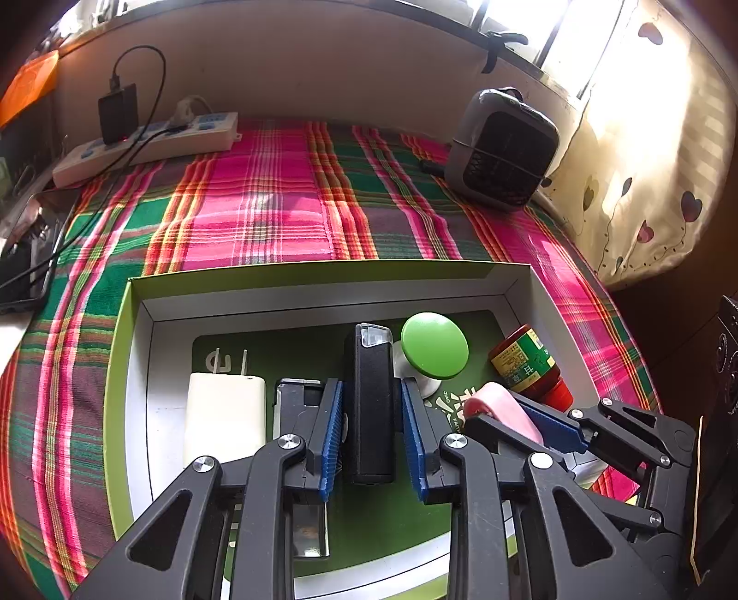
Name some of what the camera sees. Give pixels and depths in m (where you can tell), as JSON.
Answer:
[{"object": "red-capped jar", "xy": [526, 365], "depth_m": 0.135}, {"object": "phone", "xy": [26, 282]}, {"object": "green-rimmed box", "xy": [300, 270], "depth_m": 0.128}, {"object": "small grey heater", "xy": [503, 148], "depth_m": 0.236}, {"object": "power strip", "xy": [148, 143]}, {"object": "white plug charger", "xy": [226, 416], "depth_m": 0.092}]

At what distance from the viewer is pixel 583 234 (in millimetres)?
414

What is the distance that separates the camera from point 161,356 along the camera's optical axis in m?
0.113

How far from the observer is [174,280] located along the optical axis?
4.22 inches

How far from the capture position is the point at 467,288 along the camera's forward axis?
17.8cm

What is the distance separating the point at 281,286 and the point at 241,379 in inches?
1.93

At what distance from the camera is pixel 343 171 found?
0.850ft

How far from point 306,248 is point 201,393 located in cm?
11.8

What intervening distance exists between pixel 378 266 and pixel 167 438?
0.131 meters

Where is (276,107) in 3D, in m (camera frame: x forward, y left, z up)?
(0.313, 0.132, 0.295)

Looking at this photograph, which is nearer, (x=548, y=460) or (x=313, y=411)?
(x=548, y=460)

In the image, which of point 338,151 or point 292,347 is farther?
point 338,151

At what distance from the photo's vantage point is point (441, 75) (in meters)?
0.306

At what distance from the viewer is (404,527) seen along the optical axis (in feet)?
0.327

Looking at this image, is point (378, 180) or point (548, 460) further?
point (378, 180)

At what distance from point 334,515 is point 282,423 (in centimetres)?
4.6

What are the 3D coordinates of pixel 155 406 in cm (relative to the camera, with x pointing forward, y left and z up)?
(9.9, 9.9, -4.3)

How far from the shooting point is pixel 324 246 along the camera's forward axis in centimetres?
18.6
